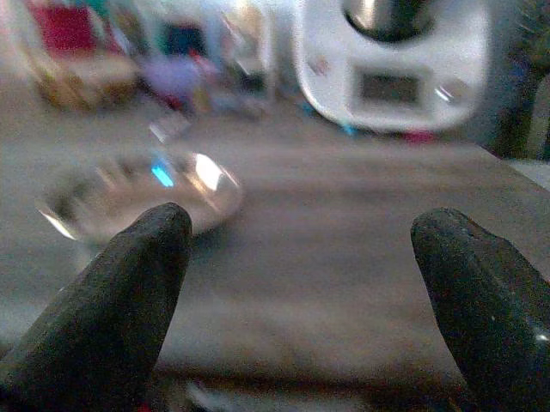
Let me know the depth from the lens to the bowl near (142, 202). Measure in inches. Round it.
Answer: 11
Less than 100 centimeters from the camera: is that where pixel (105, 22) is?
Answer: Yes
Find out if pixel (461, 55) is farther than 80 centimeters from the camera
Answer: No
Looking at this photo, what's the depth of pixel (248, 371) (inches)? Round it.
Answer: 7
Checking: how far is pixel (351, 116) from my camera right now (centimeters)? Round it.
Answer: 51
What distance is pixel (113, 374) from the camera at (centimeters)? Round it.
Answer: 6
